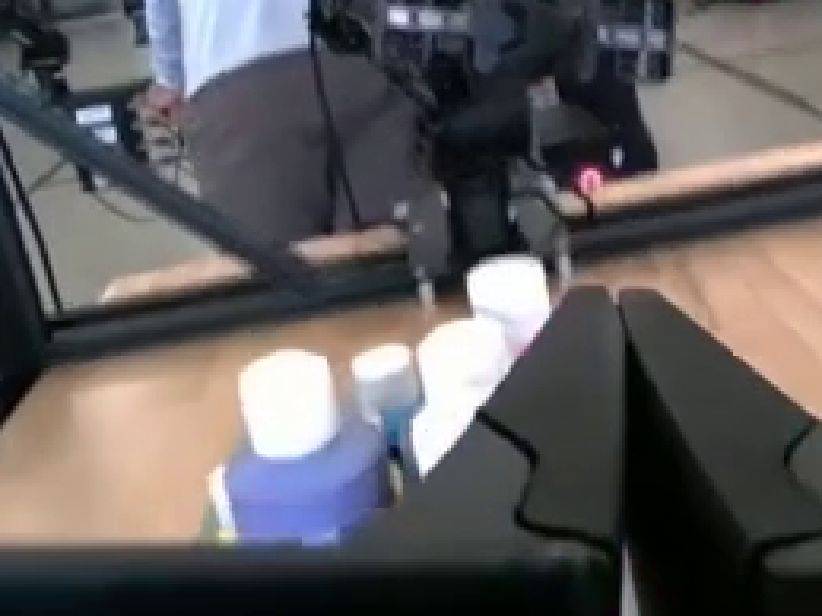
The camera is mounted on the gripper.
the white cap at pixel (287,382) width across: 2.8 cm.
